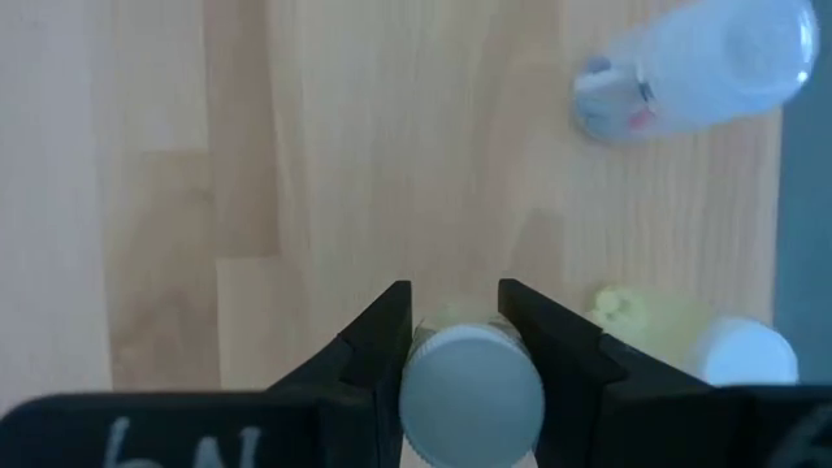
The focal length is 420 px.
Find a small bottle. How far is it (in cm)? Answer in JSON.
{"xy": [706, 66], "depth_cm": 10.3}
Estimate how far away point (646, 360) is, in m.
0.066
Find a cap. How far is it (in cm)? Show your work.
Pixel: (472, 385)
Endpoints: (399, 396), (542, 396)
Apparent size = 542 - 399 = 143 px
Actual size ≈ 2.5 cm
Depth = focal length · actual size / apparent size = 420 · 2.5 / 143 = 7.3 cm
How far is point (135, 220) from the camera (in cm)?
18.7
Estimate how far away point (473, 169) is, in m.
0.154
